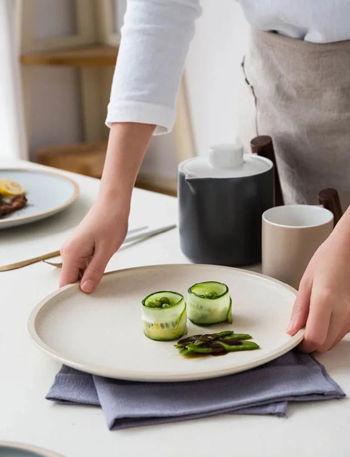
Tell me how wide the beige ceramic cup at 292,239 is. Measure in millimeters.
89 mm

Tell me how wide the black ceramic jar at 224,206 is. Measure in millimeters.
108 mm

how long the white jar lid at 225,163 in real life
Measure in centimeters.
10.8 cm

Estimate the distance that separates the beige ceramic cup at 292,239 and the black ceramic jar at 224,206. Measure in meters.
0.112 m

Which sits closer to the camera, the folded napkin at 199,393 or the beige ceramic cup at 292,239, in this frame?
The folded napkin

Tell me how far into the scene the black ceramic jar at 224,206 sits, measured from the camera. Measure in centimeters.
122.0 cm

